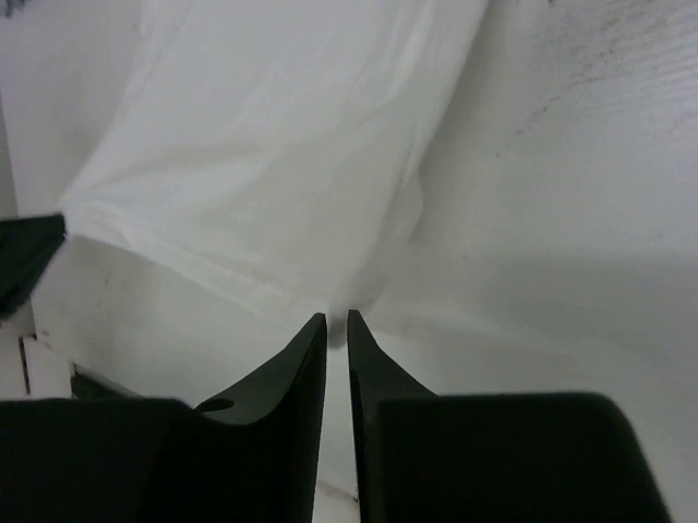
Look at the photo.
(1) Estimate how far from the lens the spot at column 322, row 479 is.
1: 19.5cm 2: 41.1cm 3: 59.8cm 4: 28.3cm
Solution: 4: 28.3cm
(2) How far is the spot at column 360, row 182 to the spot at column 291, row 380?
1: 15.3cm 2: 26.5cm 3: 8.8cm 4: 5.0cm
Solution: 1: 15.3cm
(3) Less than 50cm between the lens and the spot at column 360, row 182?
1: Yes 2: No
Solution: 1: Yes
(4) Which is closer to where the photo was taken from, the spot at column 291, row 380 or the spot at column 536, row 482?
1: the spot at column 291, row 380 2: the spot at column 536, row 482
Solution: 2: the spot at column 536, row 482
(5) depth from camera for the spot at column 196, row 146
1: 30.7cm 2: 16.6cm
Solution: 1: 30.7cm
